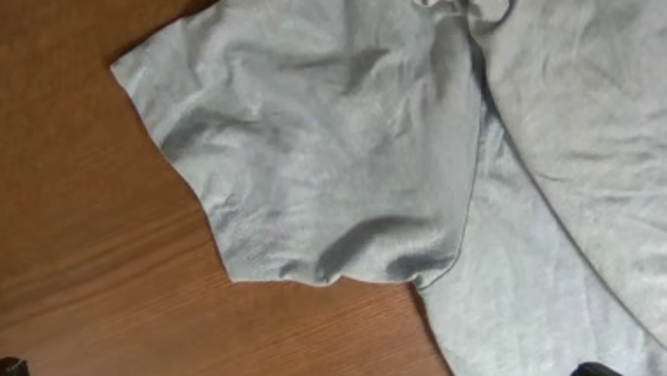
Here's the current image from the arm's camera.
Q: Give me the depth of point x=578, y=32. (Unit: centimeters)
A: 29
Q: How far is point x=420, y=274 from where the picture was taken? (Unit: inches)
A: 13
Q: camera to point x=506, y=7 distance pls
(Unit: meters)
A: 0.25
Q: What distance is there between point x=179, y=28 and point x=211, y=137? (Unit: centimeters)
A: 6
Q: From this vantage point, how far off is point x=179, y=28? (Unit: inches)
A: 11
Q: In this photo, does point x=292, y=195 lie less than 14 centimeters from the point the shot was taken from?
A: no
